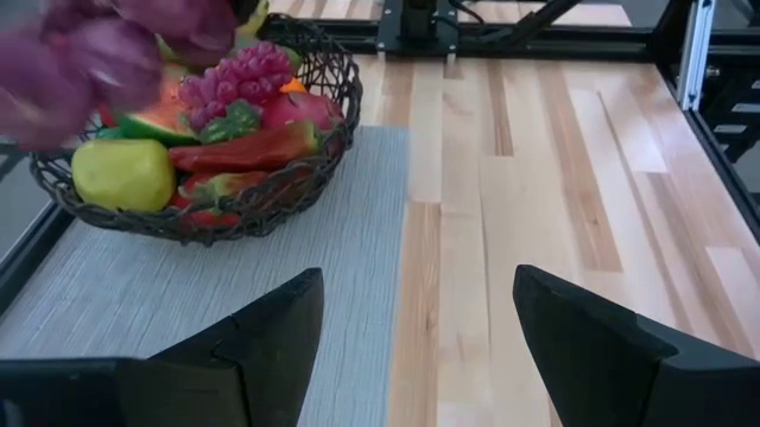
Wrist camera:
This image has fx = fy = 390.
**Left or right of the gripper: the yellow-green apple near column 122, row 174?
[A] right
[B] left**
B

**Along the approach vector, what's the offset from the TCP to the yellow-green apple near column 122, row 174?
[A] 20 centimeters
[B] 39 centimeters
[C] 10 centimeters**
A

